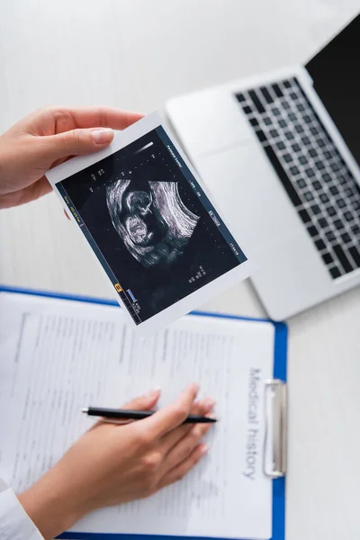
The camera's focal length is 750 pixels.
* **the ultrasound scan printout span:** 16 centimeters.
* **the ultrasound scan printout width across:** 11 centimeters.
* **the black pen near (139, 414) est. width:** 1 centimeter.
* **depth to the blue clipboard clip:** 76 centimeters.
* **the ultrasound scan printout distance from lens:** 66 centimeters.
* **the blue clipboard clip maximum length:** 10 centimeters.
